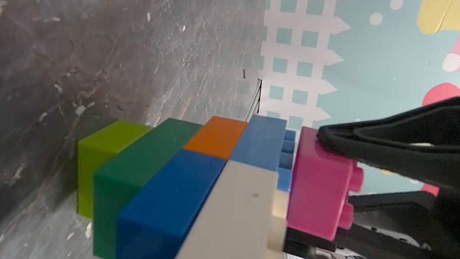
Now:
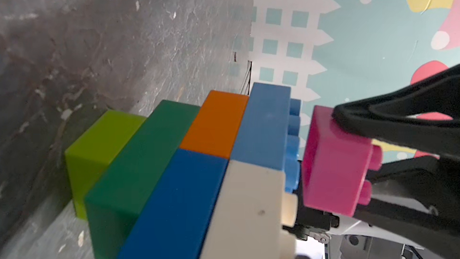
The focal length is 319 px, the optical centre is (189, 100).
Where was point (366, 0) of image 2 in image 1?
[376, 21]
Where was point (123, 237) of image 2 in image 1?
moved
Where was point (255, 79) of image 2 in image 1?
[264, 97]
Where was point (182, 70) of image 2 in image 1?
[190, 80]
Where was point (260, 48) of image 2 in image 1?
[271, 66]
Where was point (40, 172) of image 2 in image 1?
[54, 160]
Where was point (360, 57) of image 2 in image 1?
[370, 77]
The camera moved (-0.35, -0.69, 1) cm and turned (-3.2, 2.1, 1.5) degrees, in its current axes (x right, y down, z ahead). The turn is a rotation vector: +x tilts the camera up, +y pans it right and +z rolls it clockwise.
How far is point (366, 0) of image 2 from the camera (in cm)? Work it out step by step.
In image 1: (376, 21)
Lens distortion: small, but non-square pixels can throw off triangulation
Estimated depth ≈ 55.9 cm
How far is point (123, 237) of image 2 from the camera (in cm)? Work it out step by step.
In image 1: it moved, so can't triangulate
Estimated depth ≈ 10.8 cm
